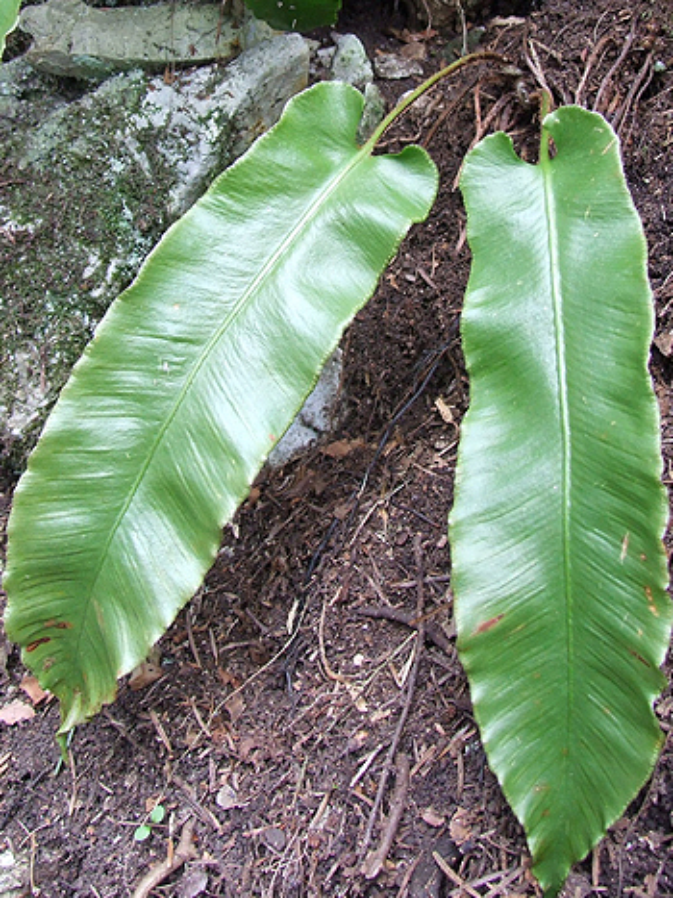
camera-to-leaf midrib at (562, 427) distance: 36.1 centimetres.
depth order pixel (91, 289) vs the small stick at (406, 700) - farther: Pixel (91, 289).
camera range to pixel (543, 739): 33.9 centimetres.
